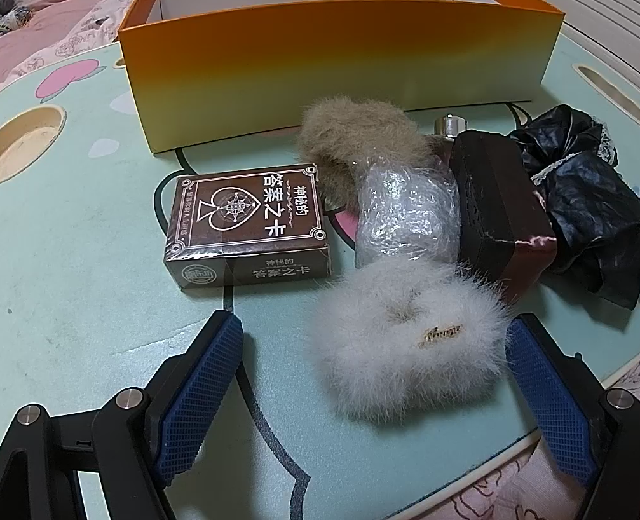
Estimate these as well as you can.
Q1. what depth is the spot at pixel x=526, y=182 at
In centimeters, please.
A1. 11.5

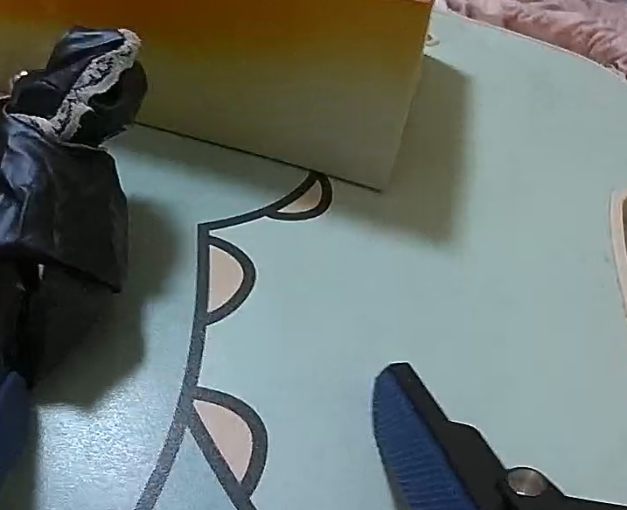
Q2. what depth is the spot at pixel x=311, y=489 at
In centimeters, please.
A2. 11.2

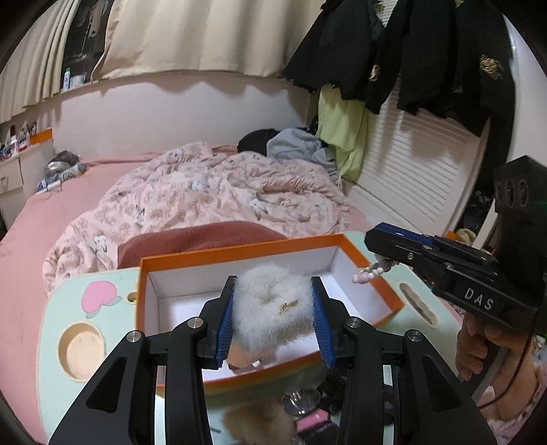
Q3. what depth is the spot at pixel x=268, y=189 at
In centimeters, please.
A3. 90.0

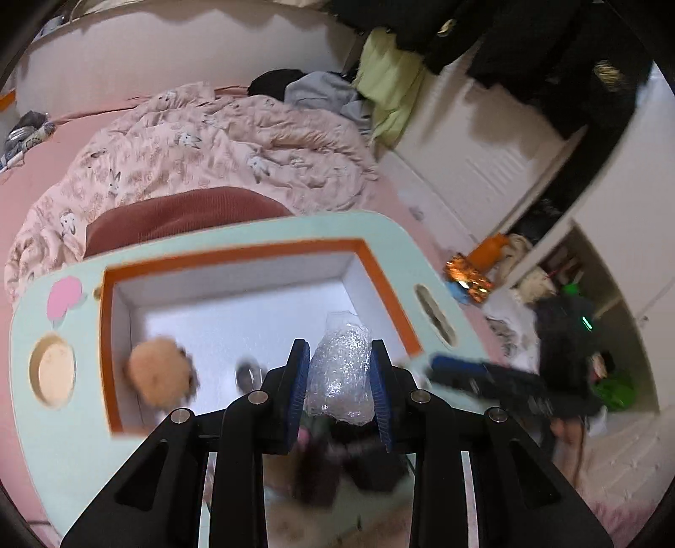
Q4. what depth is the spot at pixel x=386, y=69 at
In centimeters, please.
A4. 73.2

